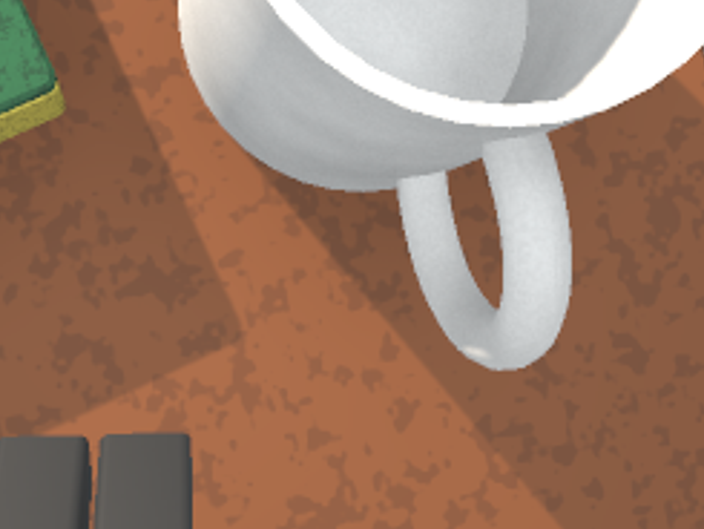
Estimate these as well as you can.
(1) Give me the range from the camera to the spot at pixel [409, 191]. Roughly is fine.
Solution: 0.22 meters
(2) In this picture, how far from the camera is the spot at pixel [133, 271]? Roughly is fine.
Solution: 0.24 meters
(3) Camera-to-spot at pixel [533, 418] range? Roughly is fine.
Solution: 0.25 meters
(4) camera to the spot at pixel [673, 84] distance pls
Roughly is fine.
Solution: 0.26 meters
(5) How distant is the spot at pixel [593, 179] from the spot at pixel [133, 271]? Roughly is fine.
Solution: 0.10 meters
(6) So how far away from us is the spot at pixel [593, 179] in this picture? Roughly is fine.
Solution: 0.26 meters
